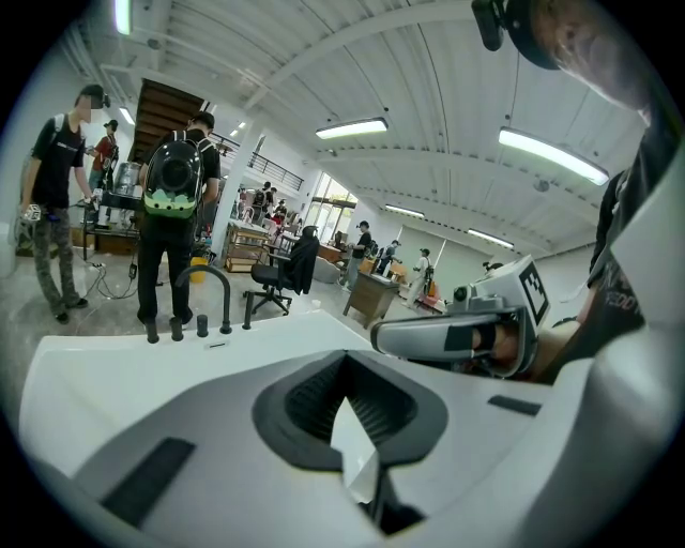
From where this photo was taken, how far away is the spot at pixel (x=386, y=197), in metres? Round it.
3.94
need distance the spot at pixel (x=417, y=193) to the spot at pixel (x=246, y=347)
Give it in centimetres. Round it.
404
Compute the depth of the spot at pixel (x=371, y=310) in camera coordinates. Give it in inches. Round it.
84
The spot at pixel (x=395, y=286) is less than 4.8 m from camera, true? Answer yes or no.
Yes
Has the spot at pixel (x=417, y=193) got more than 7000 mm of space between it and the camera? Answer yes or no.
No
